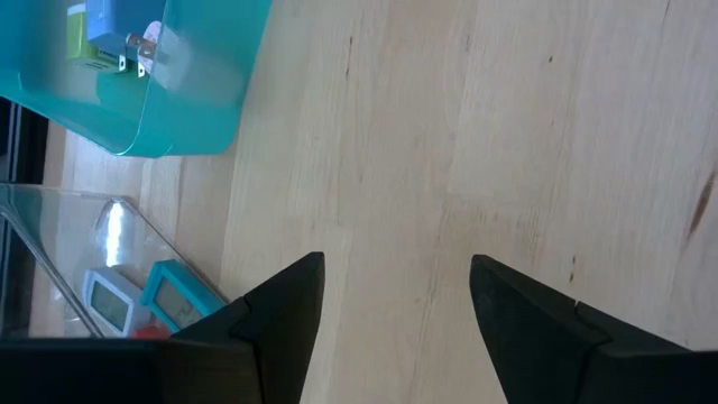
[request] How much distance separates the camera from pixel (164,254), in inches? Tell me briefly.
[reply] Pixel (164,254) appears at a camera distance of 11 in.
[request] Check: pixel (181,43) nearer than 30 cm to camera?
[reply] yes
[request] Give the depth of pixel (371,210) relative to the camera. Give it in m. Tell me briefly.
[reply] From the lens, pixel (371,210) is about 0.20 m away.
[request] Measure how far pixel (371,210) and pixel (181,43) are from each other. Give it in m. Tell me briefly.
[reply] distance from pixel (371,210) to pixel (181,43) is roughly 0.13 m
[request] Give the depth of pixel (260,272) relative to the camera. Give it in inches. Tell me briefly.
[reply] Pixel (260,272) appears at a camera distance of 9 in.
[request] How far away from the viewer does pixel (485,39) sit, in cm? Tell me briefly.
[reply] In this image, the depth of pixel (485,39) is roughly 17 cm.
